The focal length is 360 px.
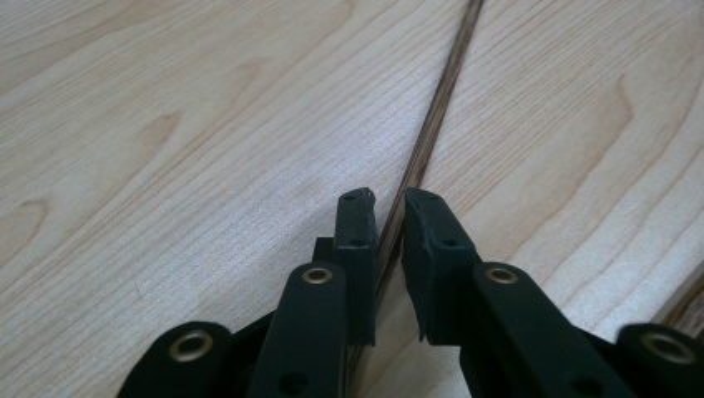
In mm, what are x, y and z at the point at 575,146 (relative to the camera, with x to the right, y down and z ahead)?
(76, -18, 123)

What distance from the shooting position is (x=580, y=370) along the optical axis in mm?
48

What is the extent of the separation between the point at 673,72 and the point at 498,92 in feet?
0.218

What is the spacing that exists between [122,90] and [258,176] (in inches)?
2.54

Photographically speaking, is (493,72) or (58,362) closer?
(58,362)

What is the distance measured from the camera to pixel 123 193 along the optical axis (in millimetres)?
118

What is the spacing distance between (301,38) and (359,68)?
0.088 ft

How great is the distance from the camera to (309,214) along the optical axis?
115 millimetres

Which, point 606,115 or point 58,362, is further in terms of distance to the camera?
point 606,115

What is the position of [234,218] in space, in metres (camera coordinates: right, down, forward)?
(-0.038, 0.006, 0.115)

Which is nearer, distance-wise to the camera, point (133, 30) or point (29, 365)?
point (29, 365)

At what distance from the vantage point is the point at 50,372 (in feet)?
0.328

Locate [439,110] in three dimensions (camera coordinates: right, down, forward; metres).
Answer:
(0.031, -0.032, 0.129)

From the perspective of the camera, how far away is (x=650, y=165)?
120 millimetres

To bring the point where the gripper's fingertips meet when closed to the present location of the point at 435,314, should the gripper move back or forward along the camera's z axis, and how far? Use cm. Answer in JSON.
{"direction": "back", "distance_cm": 3.7}

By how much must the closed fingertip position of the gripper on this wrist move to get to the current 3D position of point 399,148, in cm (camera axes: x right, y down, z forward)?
(0.6, -2.5, 1.0)

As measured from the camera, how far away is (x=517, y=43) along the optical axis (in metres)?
0.139

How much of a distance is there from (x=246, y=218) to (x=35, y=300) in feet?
0.216

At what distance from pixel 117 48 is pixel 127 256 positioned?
0.277ft

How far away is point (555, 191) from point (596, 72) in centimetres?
5.4

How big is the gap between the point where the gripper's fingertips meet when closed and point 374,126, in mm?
35

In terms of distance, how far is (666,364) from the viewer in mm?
51

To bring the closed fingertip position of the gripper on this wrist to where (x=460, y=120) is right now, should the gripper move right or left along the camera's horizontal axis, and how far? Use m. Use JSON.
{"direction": "right", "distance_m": 0.029}

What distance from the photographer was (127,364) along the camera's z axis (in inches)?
3.96

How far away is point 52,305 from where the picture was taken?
0.106m
